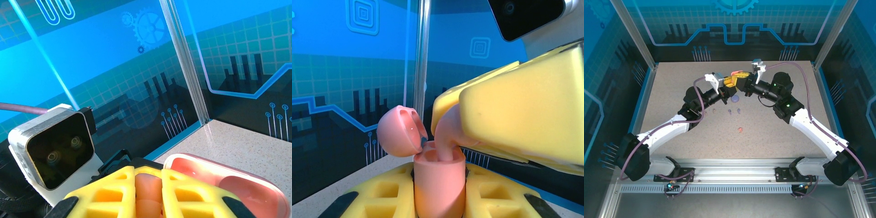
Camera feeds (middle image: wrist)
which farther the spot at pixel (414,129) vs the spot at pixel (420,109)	The spot at pixel (420,109).
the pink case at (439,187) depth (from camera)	6.1 centimetres.
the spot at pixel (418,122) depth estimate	8.7 centimetres.
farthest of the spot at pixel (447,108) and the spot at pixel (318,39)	The spot at pixel (318,39).
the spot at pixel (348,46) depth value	52.8 centimetres.
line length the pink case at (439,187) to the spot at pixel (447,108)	2.9 centimetres.
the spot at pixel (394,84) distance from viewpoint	71.9 centimetres.
